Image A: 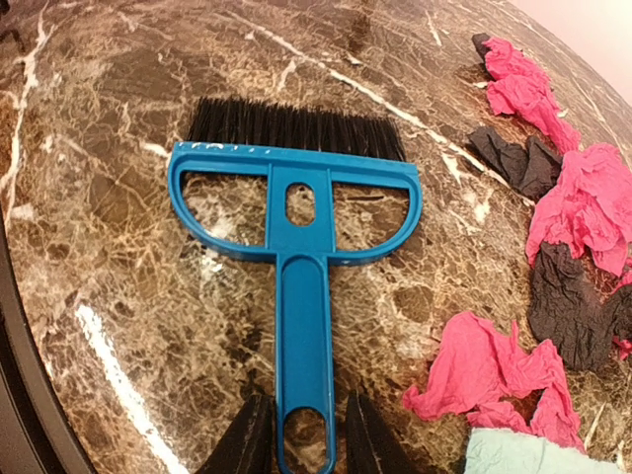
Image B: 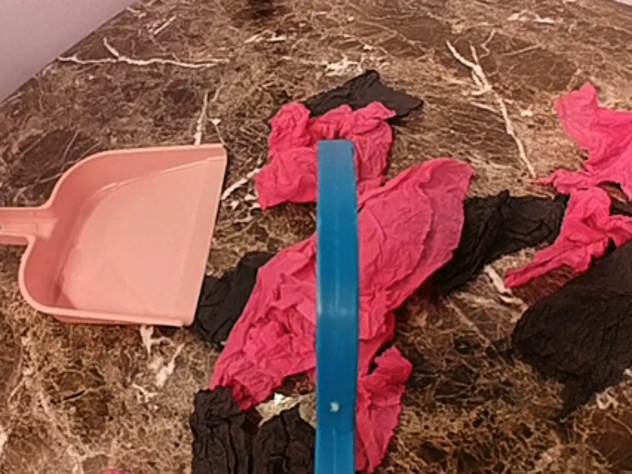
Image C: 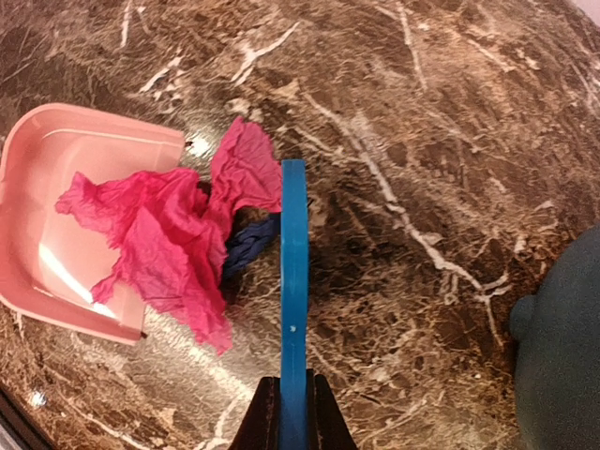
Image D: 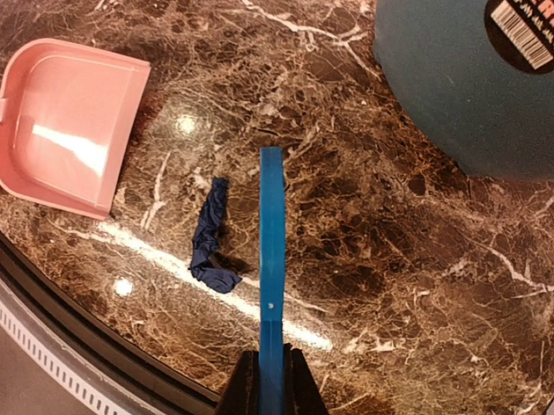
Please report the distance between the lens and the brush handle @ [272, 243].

89 mm.

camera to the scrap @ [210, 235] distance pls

223 mm.

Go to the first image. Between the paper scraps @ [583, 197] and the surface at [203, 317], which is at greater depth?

The paper scraps @ [583, 197].

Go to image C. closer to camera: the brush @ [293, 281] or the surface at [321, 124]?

The brush @ [293, 281].

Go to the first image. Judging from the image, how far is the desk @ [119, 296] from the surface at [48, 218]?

52 mm.

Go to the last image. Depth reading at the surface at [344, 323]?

226 mm.

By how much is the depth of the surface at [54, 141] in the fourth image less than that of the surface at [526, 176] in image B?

82 mm.

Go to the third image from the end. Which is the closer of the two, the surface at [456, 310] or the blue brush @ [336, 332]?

The blue brush @ [336, 332].

